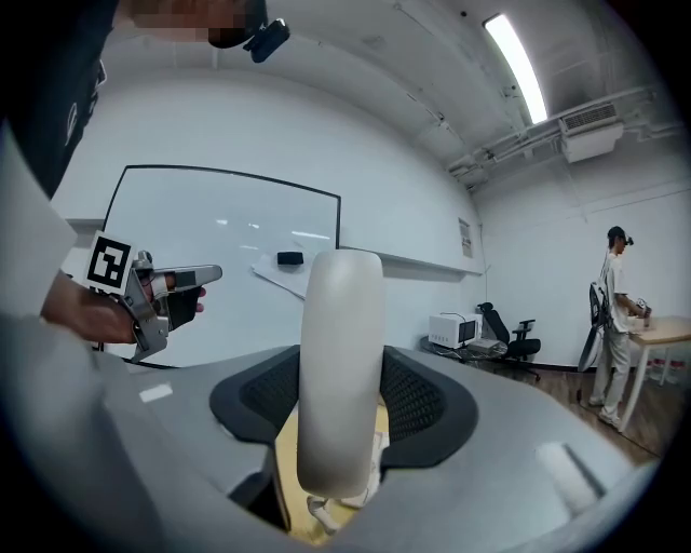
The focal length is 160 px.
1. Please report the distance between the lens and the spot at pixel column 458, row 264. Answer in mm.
Somewhere near 1809 mm.
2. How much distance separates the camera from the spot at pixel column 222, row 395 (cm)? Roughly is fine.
That's 4 cm.
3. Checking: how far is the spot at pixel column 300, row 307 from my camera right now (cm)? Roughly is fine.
71 cm from the camera.
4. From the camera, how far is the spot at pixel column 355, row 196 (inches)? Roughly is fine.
Looks like 45 in.
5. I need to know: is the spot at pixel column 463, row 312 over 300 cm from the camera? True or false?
False.
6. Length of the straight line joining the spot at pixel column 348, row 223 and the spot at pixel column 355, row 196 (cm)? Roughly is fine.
~25 cm
